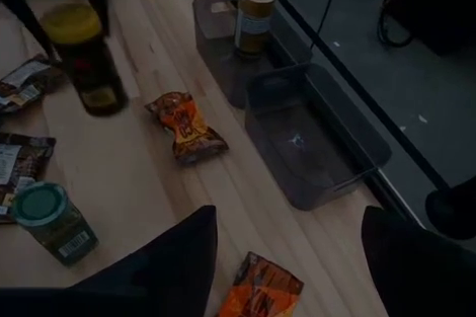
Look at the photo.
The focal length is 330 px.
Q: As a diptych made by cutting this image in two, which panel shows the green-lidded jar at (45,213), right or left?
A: left
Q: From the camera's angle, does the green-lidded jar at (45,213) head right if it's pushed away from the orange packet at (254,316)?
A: no
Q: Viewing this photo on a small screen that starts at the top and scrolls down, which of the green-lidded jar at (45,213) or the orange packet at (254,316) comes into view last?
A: the orange packet
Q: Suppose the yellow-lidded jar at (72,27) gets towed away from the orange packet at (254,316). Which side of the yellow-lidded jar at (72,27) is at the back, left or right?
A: right
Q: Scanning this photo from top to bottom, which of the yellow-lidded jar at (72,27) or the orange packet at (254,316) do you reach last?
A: the orange packet
